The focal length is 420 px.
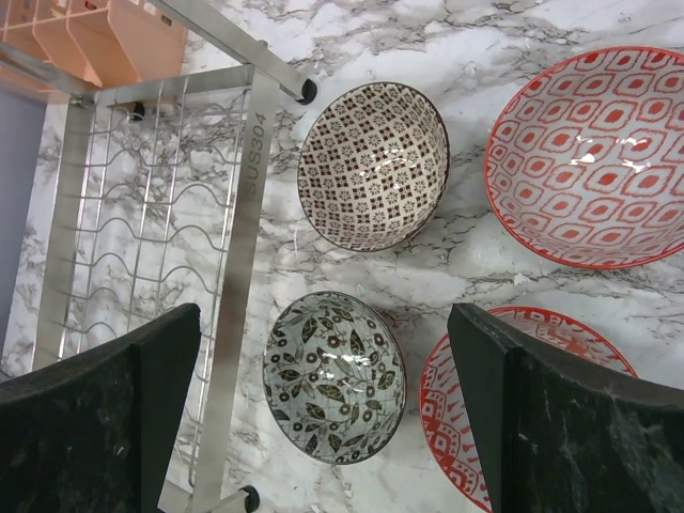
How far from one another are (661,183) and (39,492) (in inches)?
11.74

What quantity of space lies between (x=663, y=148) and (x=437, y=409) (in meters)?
0.202

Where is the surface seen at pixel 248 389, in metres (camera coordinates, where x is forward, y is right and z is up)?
(0.401, -0.091, -0.125)

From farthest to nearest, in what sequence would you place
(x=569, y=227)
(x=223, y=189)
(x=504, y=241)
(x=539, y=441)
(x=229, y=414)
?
(x=223, y=189)
(x=229, y=414)
(x=504, y=241)
(x=569, y=227)
(x=539, y=441)

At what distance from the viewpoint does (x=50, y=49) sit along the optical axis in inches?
20.15

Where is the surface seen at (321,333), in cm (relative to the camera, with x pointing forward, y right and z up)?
(34.1, -1.8, -6.1)

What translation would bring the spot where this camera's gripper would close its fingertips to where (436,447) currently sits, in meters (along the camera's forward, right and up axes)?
(0.102, 0.062, -0.095)

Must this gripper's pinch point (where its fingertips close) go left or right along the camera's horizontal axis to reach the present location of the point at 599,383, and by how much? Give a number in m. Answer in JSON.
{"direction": "right", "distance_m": 0.053}

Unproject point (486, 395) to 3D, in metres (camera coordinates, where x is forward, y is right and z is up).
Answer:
(0.113, 0.039, -0.037)

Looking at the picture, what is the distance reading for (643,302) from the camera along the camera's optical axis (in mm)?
250

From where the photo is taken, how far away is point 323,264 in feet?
1.210

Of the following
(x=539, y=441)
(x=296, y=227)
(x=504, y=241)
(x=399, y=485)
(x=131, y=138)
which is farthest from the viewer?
(x=131, y=138)

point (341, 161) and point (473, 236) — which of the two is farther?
point (341, 161)

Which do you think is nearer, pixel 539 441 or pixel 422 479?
pixel 539 441

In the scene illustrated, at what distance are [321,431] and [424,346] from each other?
100 mm

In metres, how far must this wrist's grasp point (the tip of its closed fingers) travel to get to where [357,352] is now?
0.195

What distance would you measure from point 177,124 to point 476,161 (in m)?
0.349

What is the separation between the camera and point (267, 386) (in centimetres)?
31.8

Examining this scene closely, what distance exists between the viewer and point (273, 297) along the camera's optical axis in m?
0.395

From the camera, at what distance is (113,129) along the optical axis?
543mm

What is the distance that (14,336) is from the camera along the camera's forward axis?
0.650 meters

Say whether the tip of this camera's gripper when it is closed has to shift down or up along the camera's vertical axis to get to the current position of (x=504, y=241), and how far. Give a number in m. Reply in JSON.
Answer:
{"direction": "up", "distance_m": 0.030}

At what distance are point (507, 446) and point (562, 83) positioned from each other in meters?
0.219

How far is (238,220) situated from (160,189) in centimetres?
21.9

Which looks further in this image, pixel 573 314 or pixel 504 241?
pixel 504 241

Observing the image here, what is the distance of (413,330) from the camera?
0.323m

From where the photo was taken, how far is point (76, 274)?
0.569 meters
